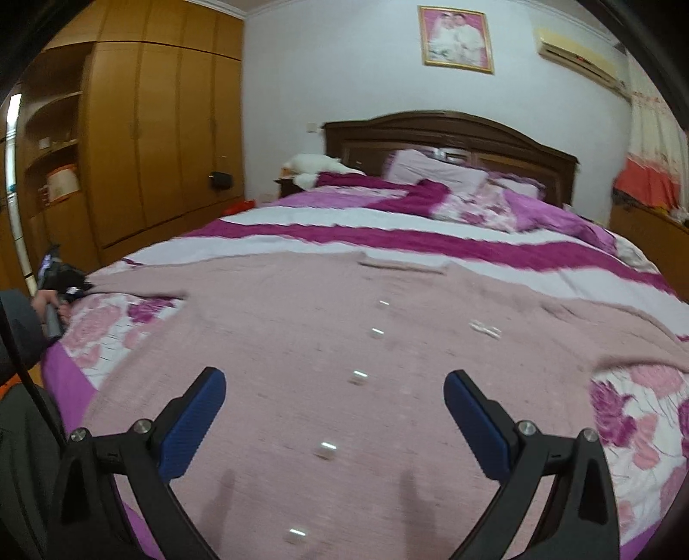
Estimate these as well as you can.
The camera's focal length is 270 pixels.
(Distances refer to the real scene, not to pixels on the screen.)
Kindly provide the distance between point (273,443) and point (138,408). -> 13.3 centimetres
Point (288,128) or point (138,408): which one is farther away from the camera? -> Point (288,128)
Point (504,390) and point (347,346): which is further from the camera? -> Point (347,346)
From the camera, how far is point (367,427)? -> 16.4 centimetres
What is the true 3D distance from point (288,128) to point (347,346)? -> 240.6 centimetres
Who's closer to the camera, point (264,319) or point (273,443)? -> Point (273,443)
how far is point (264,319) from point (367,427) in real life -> 16.6 centimetres
